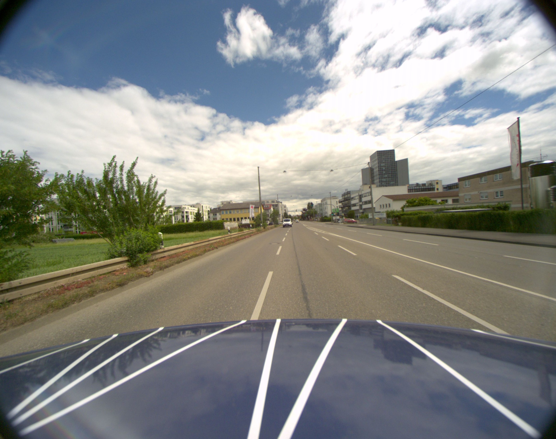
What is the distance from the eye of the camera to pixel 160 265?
6601 mm

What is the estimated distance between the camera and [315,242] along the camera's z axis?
14.1 m

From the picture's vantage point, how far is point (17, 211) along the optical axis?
3673 millimetres

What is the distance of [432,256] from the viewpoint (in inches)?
313

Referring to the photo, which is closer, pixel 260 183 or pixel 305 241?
pixel 305 241

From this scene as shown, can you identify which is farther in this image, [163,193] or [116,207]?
[163,193]

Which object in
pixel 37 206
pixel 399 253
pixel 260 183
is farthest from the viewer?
pixel 260 183

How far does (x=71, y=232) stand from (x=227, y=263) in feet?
15.0

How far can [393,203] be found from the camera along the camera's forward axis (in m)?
56.2

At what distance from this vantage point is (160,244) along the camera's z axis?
22.2 ft

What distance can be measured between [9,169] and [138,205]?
3.07 meters

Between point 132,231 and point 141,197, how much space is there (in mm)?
1355

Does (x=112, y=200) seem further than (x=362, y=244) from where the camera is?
No

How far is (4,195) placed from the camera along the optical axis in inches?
127

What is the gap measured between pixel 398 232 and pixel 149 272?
20560 mm

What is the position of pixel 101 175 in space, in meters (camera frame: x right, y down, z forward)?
(-5.77, -1.51, 6.33)

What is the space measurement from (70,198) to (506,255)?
47.8 ft

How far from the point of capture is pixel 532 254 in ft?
25.2

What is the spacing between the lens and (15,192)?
3.31 metres

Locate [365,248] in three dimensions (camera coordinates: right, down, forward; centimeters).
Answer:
(463, 142, 1047)

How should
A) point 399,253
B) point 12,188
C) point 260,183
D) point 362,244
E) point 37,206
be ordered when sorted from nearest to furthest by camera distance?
1. point 12,188
2. point 37,206
3. point 399,253
4. point 362,244
5. point 260,183

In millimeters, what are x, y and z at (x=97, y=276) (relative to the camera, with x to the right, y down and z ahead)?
(-4330, 1312, 4652)

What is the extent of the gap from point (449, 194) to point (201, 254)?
7106 centimetres
